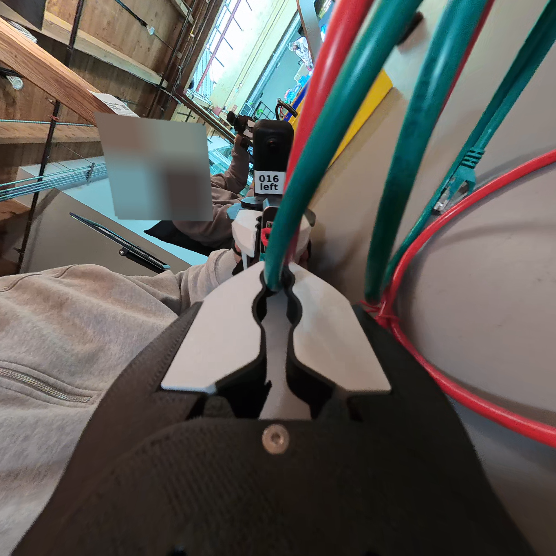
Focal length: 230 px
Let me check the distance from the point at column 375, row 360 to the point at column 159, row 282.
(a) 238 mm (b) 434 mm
(b) 434 mm
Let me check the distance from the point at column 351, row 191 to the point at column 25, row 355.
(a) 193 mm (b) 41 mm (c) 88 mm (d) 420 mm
(d) 420 mm
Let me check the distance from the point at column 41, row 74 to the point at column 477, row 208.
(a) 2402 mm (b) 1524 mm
(a) 2402 mm
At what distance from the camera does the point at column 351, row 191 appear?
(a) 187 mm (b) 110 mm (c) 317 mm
(c) 317 mm
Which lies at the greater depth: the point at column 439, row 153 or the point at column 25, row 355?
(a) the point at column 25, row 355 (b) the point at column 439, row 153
(a) the point at column 25, row 355
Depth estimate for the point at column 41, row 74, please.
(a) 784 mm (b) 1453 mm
(b) 1453 mm
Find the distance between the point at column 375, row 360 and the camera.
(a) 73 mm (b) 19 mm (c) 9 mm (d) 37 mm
(a) 73 mm
